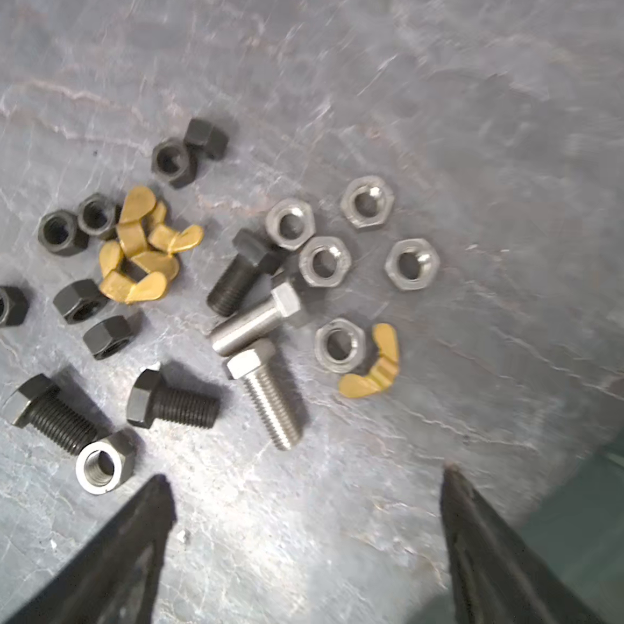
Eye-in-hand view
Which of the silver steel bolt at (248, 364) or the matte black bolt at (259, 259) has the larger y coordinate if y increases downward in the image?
the silver steel bolt
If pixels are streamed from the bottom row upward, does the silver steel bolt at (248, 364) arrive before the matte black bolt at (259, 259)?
yes
